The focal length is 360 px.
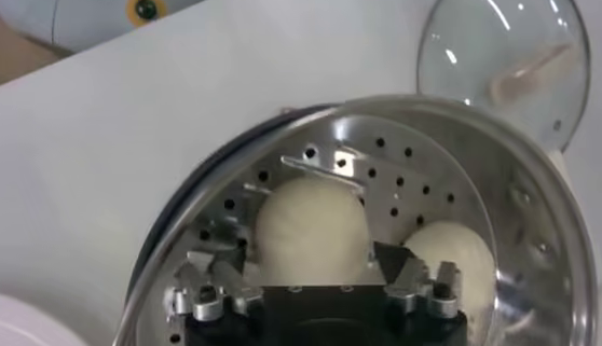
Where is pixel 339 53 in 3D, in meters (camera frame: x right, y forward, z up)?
(0.043, 0.399, 0.134)

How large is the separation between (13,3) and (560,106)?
103.9 cm

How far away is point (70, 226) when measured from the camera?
1.079ft

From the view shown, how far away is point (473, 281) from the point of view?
245mm

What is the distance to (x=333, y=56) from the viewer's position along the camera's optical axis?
39.8 centimetres

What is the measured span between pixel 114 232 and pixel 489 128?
330 mm

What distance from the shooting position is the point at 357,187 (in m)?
0.26

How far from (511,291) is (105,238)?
36.6cm

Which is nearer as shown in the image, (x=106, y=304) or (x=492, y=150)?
(x=492, y=150)

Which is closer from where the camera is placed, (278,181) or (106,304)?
(278,181)

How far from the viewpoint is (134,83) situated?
336 mm

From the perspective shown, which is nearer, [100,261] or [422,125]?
[422,125]

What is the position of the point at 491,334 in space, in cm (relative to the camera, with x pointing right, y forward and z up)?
(15.8, 29.6, -13.4)

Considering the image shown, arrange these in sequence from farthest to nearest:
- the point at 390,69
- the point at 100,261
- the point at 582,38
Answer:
the point at 582,38
the point at 390,69
the point at 100,261

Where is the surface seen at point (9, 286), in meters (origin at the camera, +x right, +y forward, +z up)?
(-0.266, 0.318, -0.103)

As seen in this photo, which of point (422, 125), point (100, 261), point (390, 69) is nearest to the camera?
point (422, 125)

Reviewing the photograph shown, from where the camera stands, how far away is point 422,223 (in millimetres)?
277

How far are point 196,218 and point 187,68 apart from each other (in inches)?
7.51

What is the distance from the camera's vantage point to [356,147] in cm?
25.3

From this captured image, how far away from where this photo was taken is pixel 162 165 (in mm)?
350

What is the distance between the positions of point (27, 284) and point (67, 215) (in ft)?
0.24

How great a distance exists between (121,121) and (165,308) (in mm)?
194

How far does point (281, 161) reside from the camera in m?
0.23
